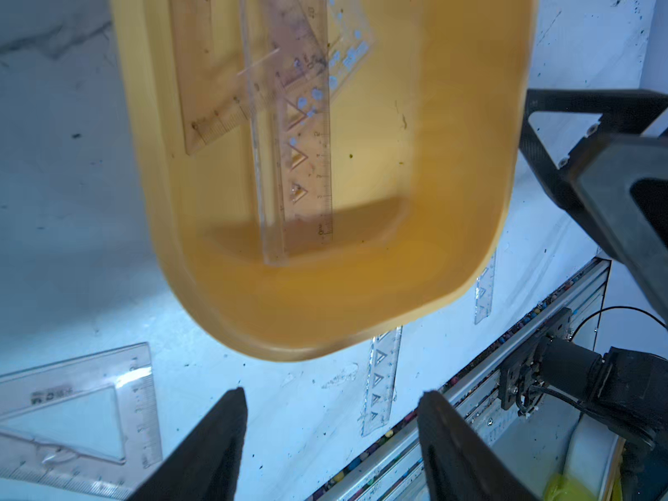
Question: Tell me the distance between the camera and the point at (363, 231).
(A) 32.0 centimeters
(B) 18.6 centimeters
(C) 55.2 centimeters
Answer: B

Question: Is the point at (158, 280) more remote from the camera than the point at (357, 39)?
(A) Yes
(B) No
Answer: B

Question: How far into the scene is the point at (393, 391), counting from the camera?
(A) 24.1 centimeters
(B) 11.3 centimeters
Answer: A

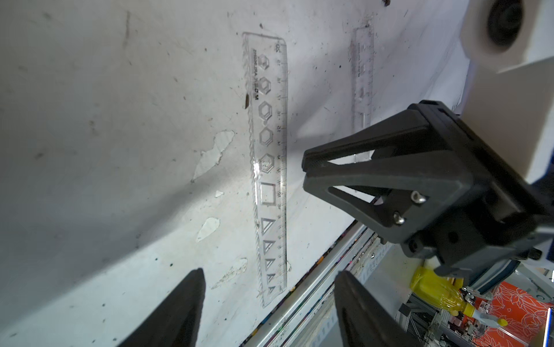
Question: Tell me the distance between the camera and the point at (373, 141).
(A) 12.9 centimeters
(B) 18.9 centimeters
(C) 6.0 centimeters
(D) 8.8 centimeters
Answer: A

Question: Is the point at (359, 35) more remote from the camera than the point at (124, 70)?
(A) No
(B) Yes
Answer: B

Question: How far into the scene is the point at (331, 251), counting from the camera?
(A) 24.7 centimeters
(B) 41.1 centimeters
Answer: A

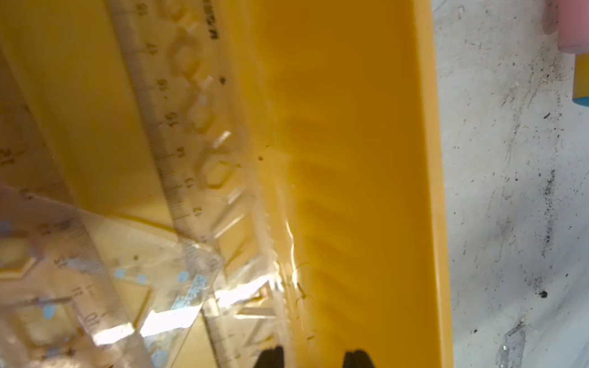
Question: Tell me the distance between the camera and the point at (265, 81).
(A) 8.9 centimeters
(B) 12.9 centimeters
Answer: B

Question: Is the point at (462, 291) more remote from the camera than the point at (81, 332)?
(A) Yes
(B) No
Answer: A

Question: How far into the scene is the point at (510, 299), counting from the camera?
(A) 16.3 centimeters
(B) 28.2 centimeters
(C) 48.9 centimeters
(D) 84.7 centimeters
Answer: B

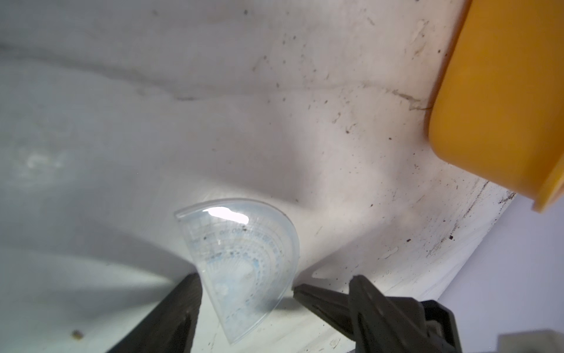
Question: Tell me the distance between the camera and the point at (312, 216).
(A) 20.7 centimeters
(B) 12.2 centimeters
Answer: B

Question: Is the point at (118, 315) more remote from the camera than the point at (363, 131)?
(A) Yes
(B) No
Answer: B

Question: How far into the scene is the point at (267, 287), counting from the camera?
(A) 26.7 centimeters
(B) 12.8 centimeters
Answer: B

